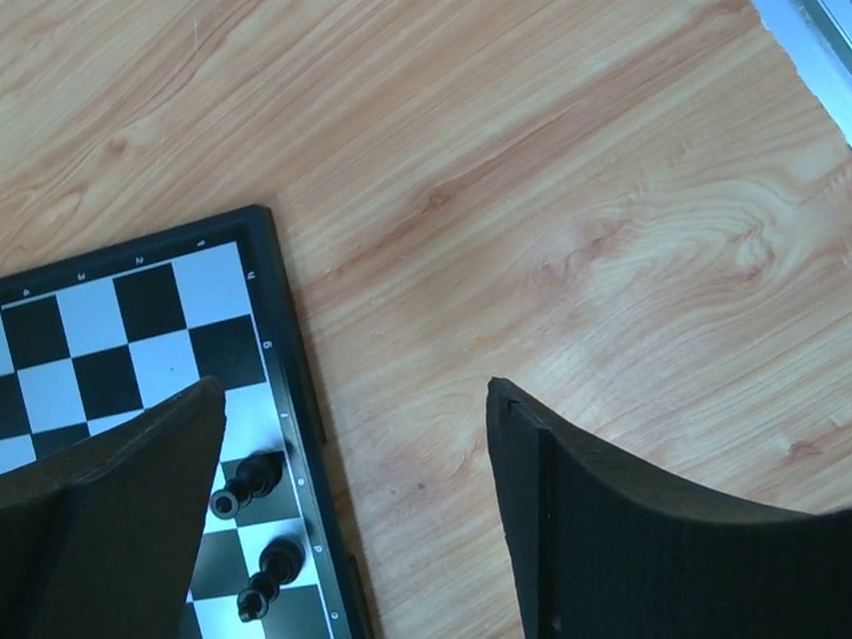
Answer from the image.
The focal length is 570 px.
the board seen at (27, 360) distance (gripper tips) (cm) = 21.0
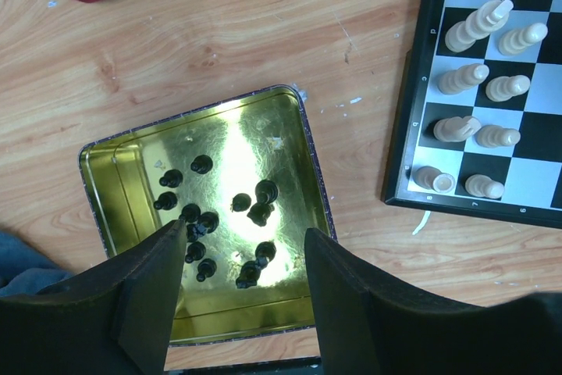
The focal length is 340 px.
the board seen at (528, 166) distance (gripper tips) (cm) = 21.7
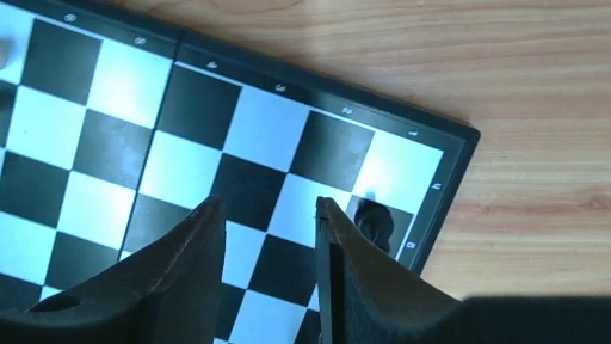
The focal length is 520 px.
the board seen at (144, 120) distance (gripper tips) (cm) = 10.7
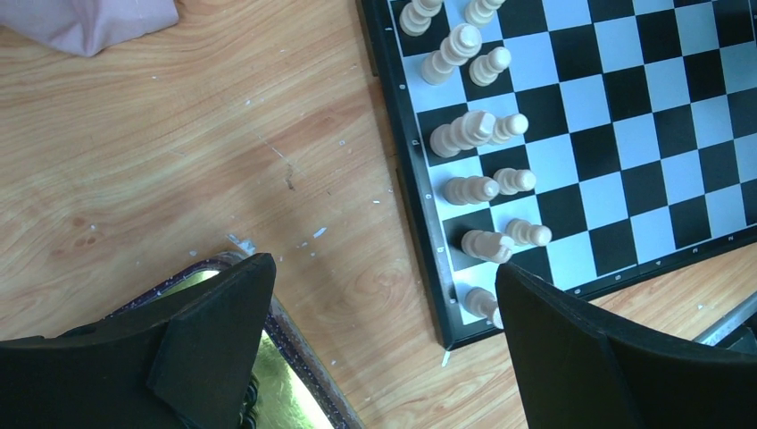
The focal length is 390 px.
the board seen at (629, 78) distance (gripper tips) (cm) = 21.4
